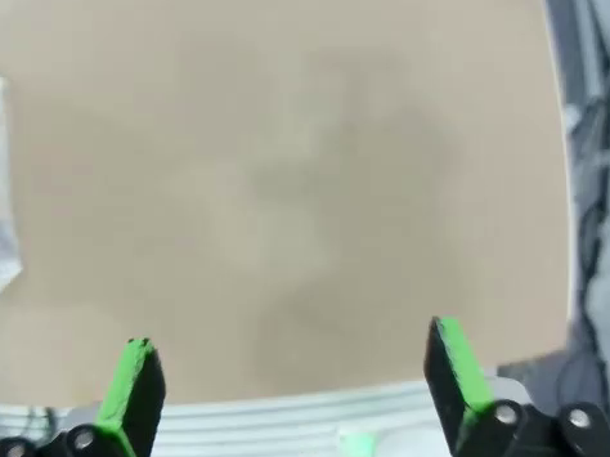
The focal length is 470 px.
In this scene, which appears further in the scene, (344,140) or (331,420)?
(331,420)

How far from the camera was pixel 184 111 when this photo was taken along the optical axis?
1.439 ft

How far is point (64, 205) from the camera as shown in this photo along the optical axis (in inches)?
17.99

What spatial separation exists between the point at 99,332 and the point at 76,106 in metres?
0.256

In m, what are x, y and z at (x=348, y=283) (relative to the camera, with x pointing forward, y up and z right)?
(0.472, -0.057, 0.045)

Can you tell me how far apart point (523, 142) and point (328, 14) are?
0.239m

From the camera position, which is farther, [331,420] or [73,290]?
[331,420]

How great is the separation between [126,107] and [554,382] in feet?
5.474

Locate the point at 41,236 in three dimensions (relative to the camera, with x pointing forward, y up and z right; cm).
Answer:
(46.4, -0.9, -29.7)

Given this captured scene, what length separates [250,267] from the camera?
469mm

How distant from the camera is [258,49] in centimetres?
42.7

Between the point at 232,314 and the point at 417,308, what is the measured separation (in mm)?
197

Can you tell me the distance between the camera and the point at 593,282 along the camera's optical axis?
136.6 cm

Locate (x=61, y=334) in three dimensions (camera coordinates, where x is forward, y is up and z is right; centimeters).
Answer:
(48.9, -12.7, -29.0)

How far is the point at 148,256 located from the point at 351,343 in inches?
9.28

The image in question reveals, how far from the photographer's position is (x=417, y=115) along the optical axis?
17.32 inches

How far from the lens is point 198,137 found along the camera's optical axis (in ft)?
1.456

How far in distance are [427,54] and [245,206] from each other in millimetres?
239

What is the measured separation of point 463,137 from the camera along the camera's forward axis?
0.444 metres

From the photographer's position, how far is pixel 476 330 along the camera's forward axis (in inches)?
18.99

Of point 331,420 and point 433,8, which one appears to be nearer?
point 433,8
